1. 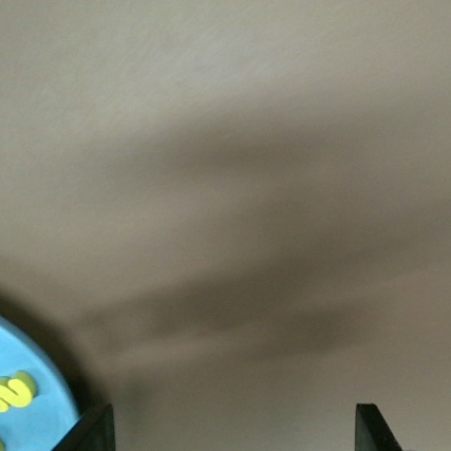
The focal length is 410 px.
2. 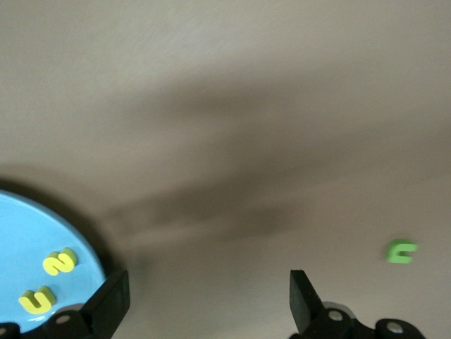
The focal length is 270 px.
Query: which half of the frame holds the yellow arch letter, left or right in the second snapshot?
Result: Left.
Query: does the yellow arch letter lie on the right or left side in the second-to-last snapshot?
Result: Left.
